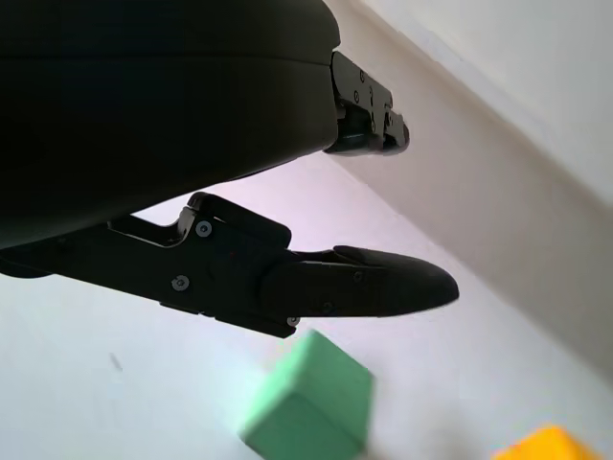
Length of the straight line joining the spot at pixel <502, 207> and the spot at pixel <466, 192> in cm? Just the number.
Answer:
5.2
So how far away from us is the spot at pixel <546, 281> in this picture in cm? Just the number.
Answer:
51.5
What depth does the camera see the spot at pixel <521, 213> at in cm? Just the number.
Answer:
50.1
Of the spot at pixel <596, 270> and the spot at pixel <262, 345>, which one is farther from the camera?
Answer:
spot at pixel <596, 270>
